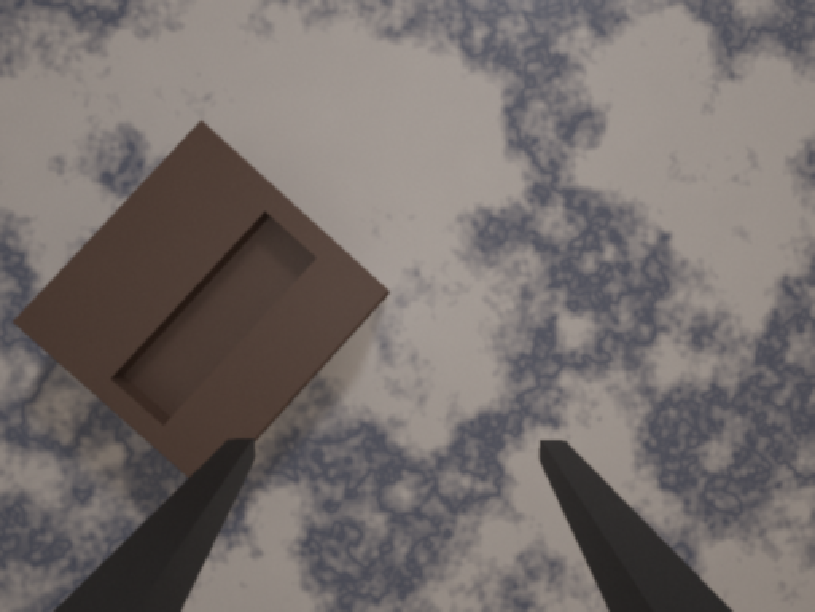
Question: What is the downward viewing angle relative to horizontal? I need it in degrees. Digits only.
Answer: 88

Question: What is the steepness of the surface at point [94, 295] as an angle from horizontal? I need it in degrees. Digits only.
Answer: 0

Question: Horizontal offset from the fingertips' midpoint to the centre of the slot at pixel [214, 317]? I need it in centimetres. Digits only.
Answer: 5.1

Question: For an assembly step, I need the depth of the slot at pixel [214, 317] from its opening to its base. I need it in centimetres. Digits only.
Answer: 0.6

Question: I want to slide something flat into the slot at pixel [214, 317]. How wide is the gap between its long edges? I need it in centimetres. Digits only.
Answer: 1.8

